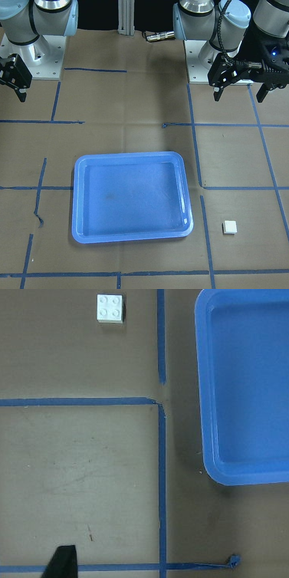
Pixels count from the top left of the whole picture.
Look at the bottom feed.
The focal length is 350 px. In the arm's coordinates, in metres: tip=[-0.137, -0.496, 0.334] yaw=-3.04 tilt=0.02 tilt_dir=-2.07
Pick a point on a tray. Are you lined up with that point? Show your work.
Tray: pixel (204, 389)
Spot straight below the gripper: (165, 440)
Gap right in the picture: about 0.049 m
Gap up in the picture: about 0.071 m
Picture right, in the arm's axes = (cos(yaw), sin(yaw)) = (cos(-3.04), sin(-3.04)) = (-0.995, -0.101)
Picture up, in the arm's axes = (-sin(yaw), cos(yaw)) = (0.101, -0.995)
Move = gap right * picture right + gap up * picture up = 0.049 * (-0.995, -0.101) + 0.071 * (0.101, -0.995) = (-0.042, -0.076) m
Goal = tip + move = (-0.137, -0.496) + (-0.042, -0.076) = (-0.179, -0.572) m
Length of the move = sqrt((-0.042)^2 + (-0.076)^2) = 0.087 m
Lined up (within 0.02 m)? 0.087 >= 0.02, so no
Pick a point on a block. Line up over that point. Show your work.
Block: pixel (110, 310)
Spot straight below the gripper: (165, 440)
Gap right in the picture: about -0.072 m
Gap up in the picture: about 0.178 m
Picture right, in the arm's axes = (cos(yaw), sin(yaw)) = (cos(-3.04), sin(-3.04)) = (-0.995, -0.101)
Picture up, in the arm's axes = (-sin(yaw), cos(yaw)) = (0.101, -0.995)
Move = gap right * picture right + gap up * picture up = -0.072 * (-0.995, -0.101) + 0.178 * (0.101, -0.995) = (0.090, -0.170) m
Goal = tip + move = (-0.137, -0.496) + (0.090, -0.170) = (-0.047, -0.666) m
Length of the move = sqrt(0.090^2 + (-0.170)^2) = 0.192 m
Lined up before moving (within 0.02 m)? 0.192 >= 0.02, so no
